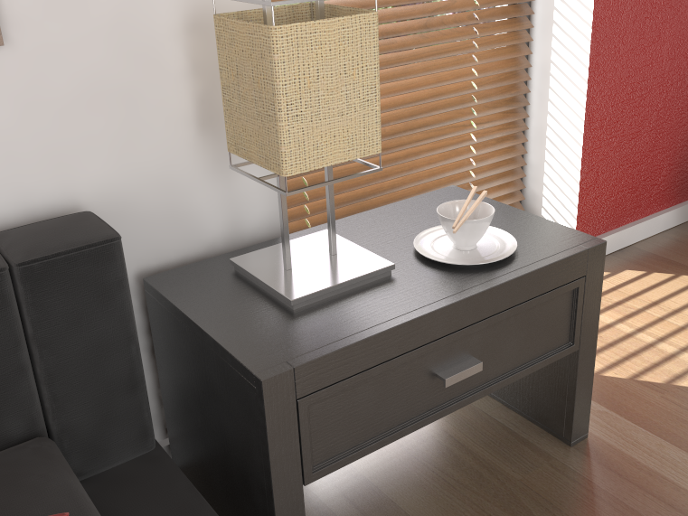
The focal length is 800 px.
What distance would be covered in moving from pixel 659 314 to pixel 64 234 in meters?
1.49

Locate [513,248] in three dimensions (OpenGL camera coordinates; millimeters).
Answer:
(291, 17, -1370)

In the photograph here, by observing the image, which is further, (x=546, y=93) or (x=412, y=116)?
(x=546, y=93)

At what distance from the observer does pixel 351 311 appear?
121 centimetres

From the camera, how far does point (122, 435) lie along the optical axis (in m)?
1.26

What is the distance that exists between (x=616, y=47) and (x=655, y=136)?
36cm

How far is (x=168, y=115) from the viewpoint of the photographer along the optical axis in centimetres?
133

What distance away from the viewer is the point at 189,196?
1.40 metres

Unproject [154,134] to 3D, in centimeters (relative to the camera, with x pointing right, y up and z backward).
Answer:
(-31, 21, -133)

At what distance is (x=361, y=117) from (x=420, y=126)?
0.87 meters

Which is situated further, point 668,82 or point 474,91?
point 668,82

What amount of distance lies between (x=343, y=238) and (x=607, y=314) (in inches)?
36.3

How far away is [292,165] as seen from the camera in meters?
1.14

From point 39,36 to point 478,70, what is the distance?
4.02ft

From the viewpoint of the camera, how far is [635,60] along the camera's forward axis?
7.10 feet

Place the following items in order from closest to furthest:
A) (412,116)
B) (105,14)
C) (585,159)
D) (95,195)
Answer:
(105,14)
(95,195)
(412,116)
(585,159)

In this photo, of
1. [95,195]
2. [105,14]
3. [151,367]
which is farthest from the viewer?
[151,367]

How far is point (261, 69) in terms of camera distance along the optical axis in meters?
1.11

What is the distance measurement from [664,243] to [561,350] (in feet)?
3.75

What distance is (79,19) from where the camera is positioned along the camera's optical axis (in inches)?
47.2

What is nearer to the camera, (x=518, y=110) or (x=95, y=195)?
(x=95, y=195)

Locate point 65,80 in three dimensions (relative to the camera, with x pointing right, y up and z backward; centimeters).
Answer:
(-42, 27, -122)

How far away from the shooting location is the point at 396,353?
3.88 ft
